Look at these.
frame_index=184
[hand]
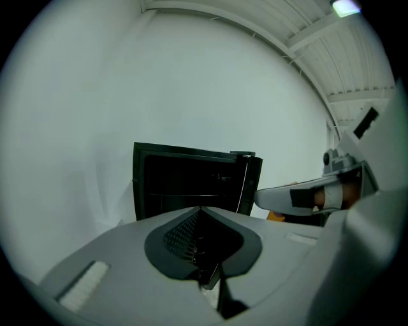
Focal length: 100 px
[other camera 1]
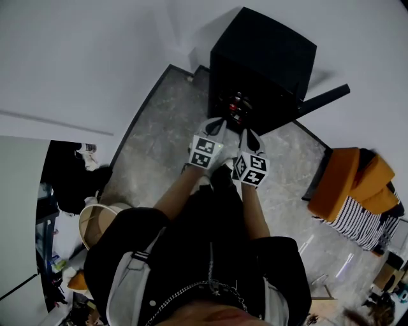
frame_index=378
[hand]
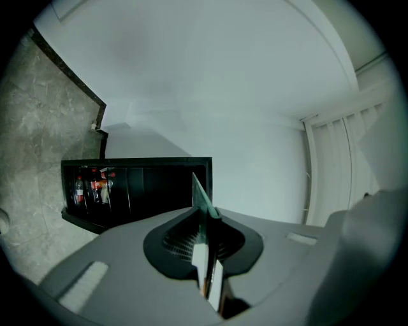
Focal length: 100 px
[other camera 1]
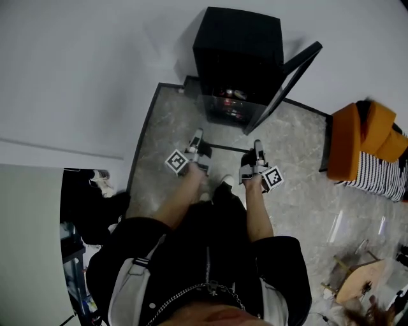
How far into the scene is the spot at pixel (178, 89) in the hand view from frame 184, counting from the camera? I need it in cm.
Measured from the camera, the spot at pixel (178, 89) in the hand view from frame 184 is 57.8 centimetres away.
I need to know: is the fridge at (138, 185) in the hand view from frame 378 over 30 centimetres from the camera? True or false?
True
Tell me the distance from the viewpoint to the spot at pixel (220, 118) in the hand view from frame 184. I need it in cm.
The depth of the spot at pixel (220, 118) in the hand view from frame 184 is 67.8 centimetres.
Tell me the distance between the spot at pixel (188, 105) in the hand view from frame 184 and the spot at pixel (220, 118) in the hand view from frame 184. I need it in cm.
The actual distance between the spot at pixel (188, 105) in the hand view from frame 184 and the spot at pixel (220, 118) in the hand view from frame 184 is close to 24.7 centimetres.
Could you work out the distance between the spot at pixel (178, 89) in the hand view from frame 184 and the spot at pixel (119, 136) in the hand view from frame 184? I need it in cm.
The distance from the spot at pixel (178, 89) in the hand view from frame 184 to the spot at pixel (119, 136) in the hand view from frame 184 is 52.0 centimetres.
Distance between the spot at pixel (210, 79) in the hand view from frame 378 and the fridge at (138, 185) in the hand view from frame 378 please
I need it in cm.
The direct distance between the spot at pixel (210, 79) in the hand view from frame 378 and the fridge at (138, 185) in the hand view from frame 378 works out to 98.6 centimetres.
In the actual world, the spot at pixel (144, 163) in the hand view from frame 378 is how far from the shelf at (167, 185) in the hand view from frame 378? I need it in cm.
Taking depth into account, the spot at pixel (144, 163) in the hand view from frame 378 and the shelf at (167, 185) in the hand view from frame 378 are 34.2 centimetres apart.
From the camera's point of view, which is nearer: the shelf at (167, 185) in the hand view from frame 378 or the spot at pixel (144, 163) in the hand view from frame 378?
From the camera's viewpoint, the closer of the shelf at (167, 185) in the hand view from frame 378 and the spot at pixel (144, 163) in the hand view from frame 378 is the spot at pixel (144, 163) in the hand view from frame 378.
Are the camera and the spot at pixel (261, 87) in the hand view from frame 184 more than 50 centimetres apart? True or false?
True
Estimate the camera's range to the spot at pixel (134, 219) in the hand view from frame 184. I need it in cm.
From the look of it, the spot at pixel (134, 219) in the hand view from frame 184 is 61.9 centimetres from the camera.
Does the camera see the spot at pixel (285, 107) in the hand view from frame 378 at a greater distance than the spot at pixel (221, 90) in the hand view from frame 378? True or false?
True
